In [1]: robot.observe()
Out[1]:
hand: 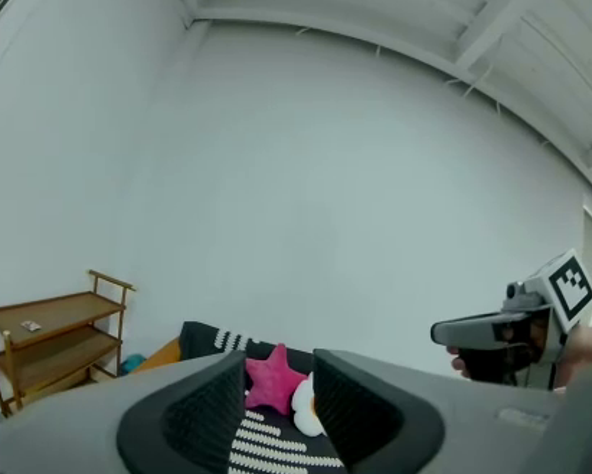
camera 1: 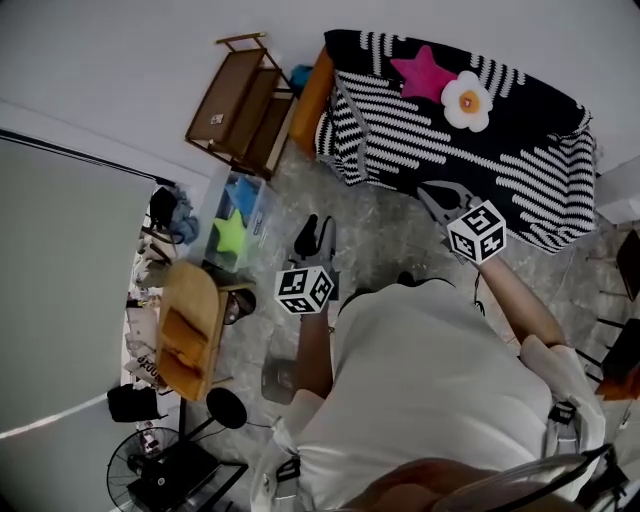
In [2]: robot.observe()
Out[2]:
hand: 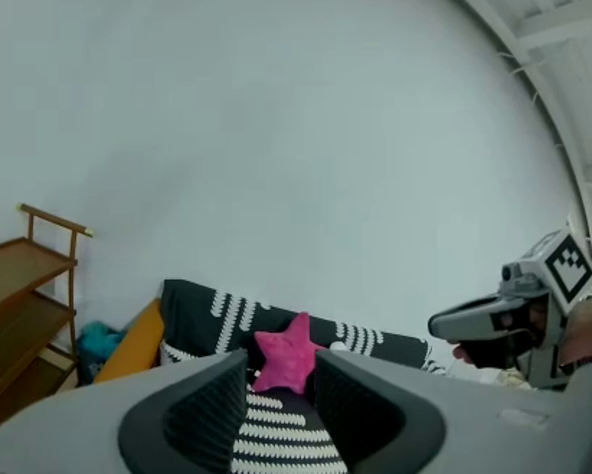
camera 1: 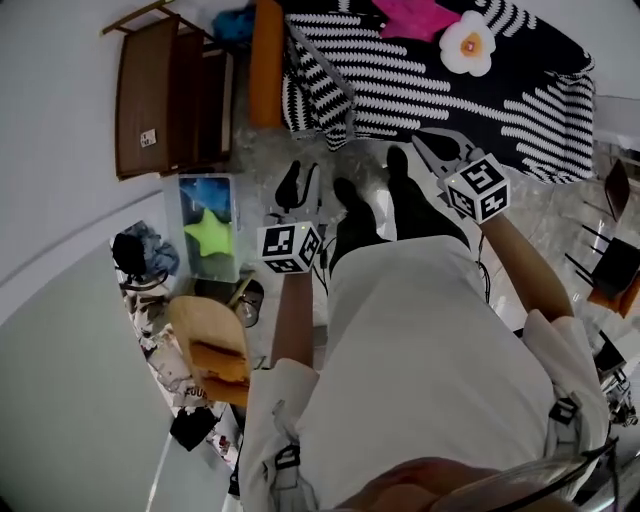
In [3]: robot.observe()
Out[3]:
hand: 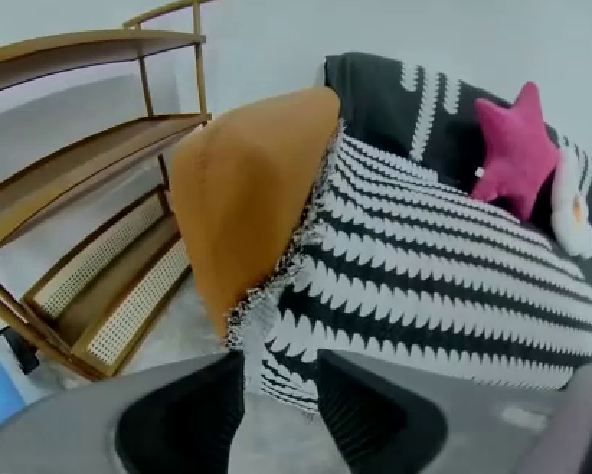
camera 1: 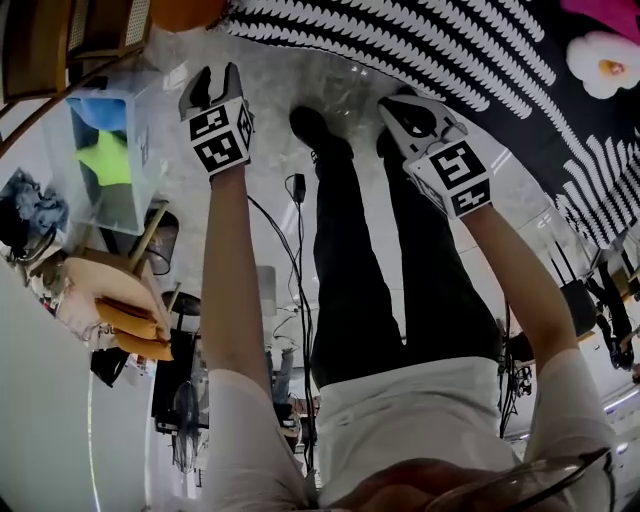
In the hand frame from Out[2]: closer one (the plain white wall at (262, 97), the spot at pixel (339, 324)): plain white wall at (262, 97)
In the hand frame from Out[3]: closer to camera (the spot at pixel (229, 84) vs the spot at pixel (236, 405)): spot at pixel (236, 405)
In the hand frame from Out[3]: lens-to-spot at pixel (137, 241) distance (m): 0.8
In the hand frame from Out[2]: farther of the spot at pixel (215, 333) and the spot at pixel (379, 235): spot at pixel (379, 235)
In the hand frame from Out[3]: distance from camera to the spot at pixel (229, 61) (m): 0.6
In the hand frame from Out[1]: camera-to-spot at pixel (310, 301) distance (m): 1.2
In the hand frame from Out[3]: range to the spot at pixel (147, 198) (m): 0.8
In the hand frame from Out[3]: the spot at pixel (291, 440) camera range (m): 0.4
